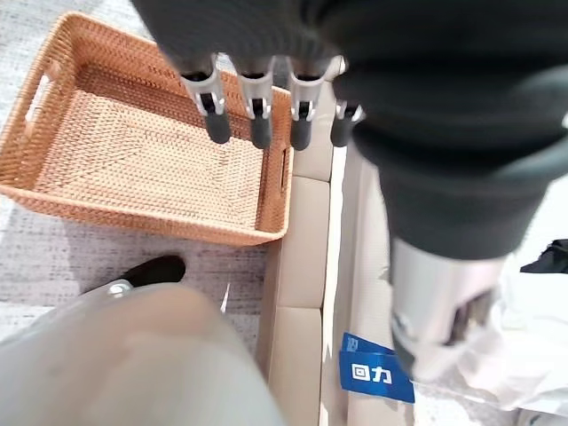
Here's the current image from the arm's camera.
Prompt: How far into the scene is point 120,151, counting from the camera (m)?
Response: I'd estimate 0.484 meters.

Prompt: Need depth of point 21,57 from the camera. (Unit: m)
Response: About 0.574 meters from the camera.

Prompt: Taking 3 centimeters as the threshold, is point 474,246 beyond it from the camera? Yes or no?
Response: yes

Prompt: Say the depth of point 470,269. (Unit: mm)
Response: Close to 72 millimeters.

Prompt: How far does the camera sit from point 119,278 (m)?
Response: Approximately 0.560 meters.

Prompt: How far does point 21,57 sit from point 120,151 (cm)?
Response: It comes to 37.4 centimeters.

